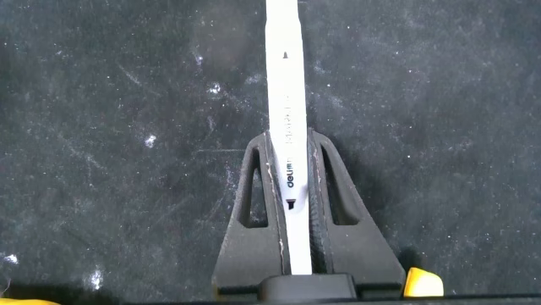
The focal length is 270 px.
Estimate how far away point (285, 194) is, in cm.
10.5
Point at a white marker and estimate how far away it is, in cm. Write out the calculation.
Position in the image: (284, 101)
Opposite edges: (271, 138), (306, 136)
Size in the image = sqrt((306 - 271)^2 + (138 - 136)^2) = 35 px
Real size ≈ 1.4 cm
Depth = focal length * real size / size in the image = 270 * 1.4 / 35 = 10.8 cm
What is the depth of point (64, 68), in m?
0.12
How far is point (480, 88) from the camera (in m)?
0.13
